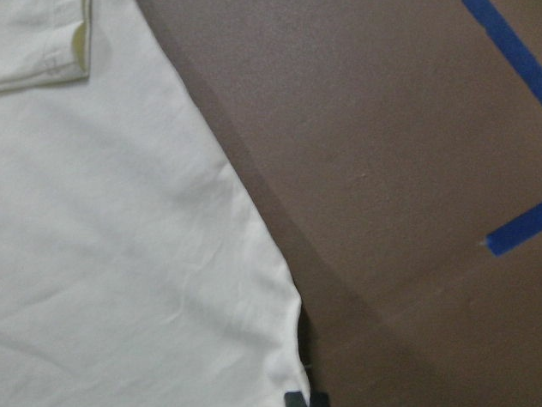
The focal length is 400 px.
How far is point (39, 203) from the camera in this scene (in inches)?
8.28

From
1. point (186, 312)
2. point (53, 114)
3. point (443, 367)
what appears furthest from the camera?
point (53, 114)

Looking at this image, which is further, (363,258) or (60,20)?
(60,20)

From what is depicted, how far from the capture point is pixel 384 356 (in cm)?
17.3

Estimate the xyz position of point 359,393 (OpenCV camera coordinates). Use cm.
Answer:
(3.9, 8.3, 17.3)

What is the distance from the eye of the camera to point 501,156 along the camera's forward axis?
175 millimetres

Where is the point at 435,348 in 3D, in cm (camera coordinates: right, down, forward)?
(7.1, 6.2, 17.0)

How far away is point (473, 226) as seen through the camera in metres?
0.173

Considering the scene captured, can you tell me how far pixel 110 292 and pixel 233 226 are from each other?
0.233 ft

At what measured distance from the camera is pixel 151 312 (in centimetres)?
19.3

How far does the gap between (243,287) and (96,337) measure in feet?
0.258

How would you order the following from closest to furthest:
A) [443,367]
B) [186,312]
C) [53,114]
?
1. [443,367]
2. [186,312]
3. [53,114]

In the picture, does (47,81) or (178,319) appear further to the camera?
(47,81)

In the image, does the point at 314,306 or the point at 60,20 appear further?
the point at 60,20

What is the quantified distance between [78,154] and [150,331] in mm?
100

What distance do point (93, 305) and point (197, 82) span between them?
4.89 inches

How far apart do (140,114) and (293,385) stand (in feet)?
0.496

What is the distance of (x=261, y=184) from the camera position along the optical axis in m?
0.192

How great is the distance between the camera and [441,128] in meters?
0.181

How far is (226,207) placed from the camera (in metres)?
0.192

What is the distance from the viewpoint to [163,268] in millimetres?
195

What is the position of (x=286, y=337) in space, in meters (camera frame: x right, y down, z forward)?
(0.007, 0.060, 0.178)

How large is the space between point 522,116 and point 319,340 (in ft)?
0.443
